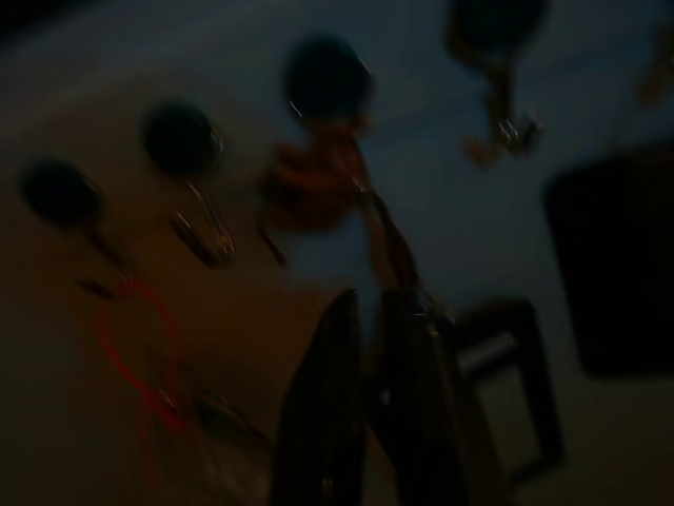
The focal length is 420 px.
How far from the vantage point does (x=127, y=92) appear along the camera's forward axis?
0.344ft

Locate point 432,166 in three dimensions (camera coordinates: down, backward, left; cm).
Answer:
(-2.5, -12.0, -2.7)

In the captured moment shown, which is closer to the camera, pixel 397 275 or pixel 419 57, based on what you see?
pixel 419 57

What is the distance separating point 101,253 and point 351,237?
7.5cm

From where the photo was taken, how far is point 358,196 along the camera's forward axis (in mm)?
123

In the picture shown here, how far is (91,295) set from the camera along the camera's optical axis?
0.435 ft

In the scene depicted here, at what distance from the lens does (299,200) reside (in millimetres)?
122

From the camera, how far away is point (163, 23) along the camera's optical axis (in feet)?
0.321

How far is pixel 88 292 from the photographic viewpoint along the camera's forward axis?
13.2 cm

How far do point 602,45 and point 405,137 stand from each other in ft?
0.172

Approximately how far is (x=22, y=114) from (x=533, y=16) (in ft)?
0.418

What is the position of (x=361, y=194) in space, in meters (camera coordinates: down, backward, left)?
(-0.017, -0.123, -0.007)

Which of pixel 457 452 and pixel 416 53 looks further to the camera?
pixel 416 53

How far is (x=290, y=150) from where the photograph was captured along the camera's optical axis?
0.114m

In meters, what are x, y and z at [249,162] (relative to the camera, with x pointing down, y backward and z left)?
(-0.025, -0.115, 0.024)

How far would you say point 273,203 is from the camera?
12.2 centimetres

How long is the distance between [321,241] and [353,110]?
4.0 centimetres

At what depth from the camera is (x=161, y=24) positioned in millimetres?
98

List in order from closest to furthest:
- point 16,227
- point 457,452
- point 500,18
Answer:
point 457,452 < point 500,18 < point 16,227

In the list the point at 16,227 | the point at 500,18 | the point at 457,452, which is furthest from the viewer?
the point at 16,227

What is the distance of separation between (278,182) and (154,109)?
36 mm

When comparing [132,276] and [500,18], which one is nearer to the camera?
[500,18]

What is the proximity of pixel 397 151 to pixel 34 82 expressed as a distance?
9.3 cm
